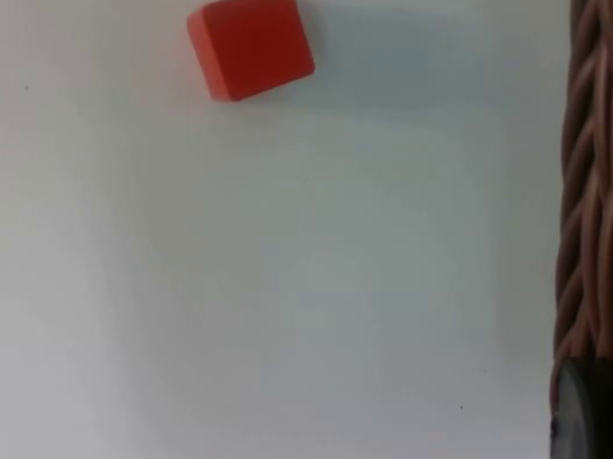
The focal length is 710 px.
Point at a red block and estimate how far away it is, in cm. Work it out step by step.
Pixel: (249, 38)
Edge pixels: (199, 60), (302, 26)
Span in the image = sqrt((302 - 199)^2 + (60 - 26)^2) = 108 px
True span: about 3.5 cm
Depth = focal length * true span / span in the image = 710 * 3.5 / 108 = 23.0 cm
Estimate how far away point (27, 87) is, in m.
0.22
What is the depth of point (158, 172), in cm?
24.1
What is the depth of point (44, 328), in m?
0.23
